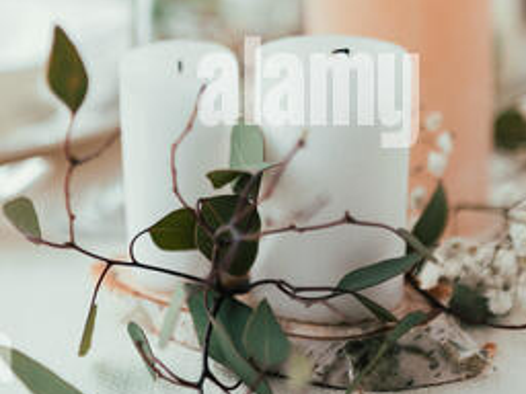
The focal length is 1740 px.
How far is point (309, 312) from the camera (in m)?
0.577
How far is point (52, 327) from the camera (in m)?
0.615
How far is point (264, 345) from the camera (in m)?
0.534
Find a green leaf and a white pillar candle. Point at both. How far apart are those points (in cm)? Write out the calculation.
Green leaf: pixel (227, 337), depth ≈ 53.2 cm
White pillar candle: pixel (333, 169), depth ≈ 56.8 cm
Difference in the image plane ≈ 6.0 cm
Depth difference = 56.8 − 53.2 = 3.6 cm
Distance = √(difference in the image plane² + depth difference²) = √(6.0² + 3.6²) = 7.0 cm
